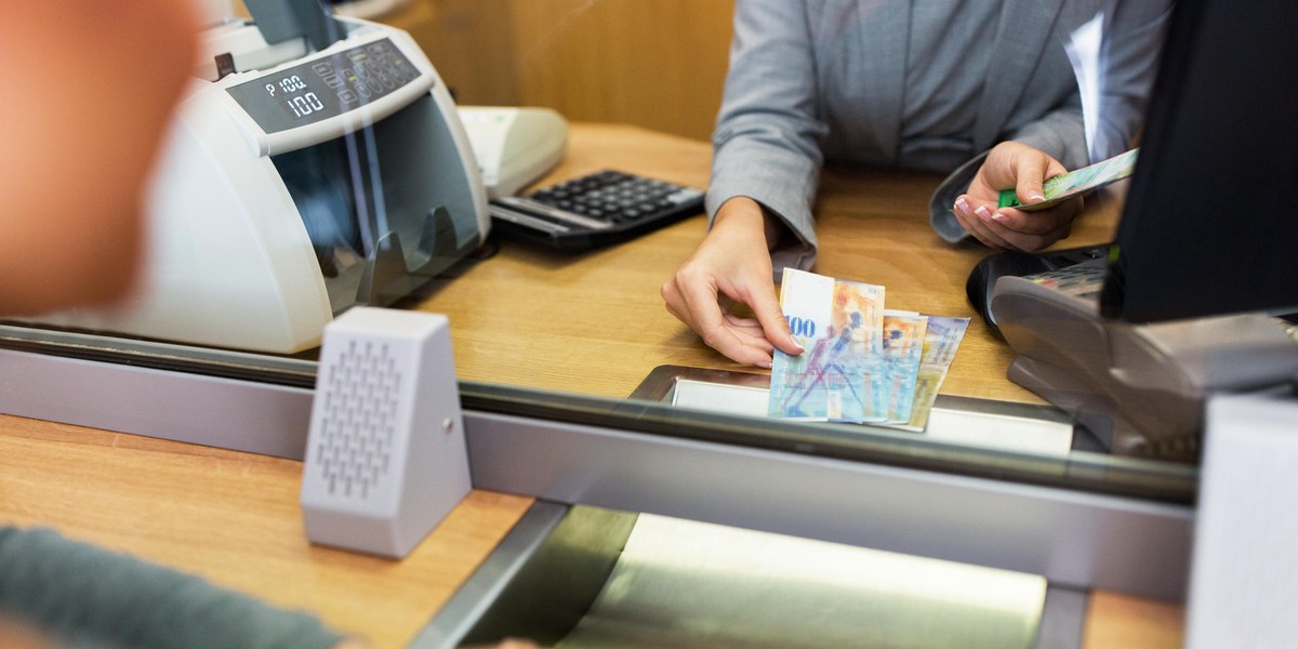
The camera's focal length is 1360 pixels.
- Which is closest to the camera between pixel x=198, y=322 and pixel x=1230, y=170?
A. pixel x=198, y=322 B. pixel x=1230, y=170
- B.
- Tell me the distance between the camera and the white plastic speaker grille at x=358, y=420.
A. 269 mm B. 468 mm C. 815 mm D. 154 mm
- C.
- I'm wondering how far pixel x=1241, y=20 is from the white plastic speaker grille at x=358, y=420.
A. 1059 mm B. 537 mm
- B.
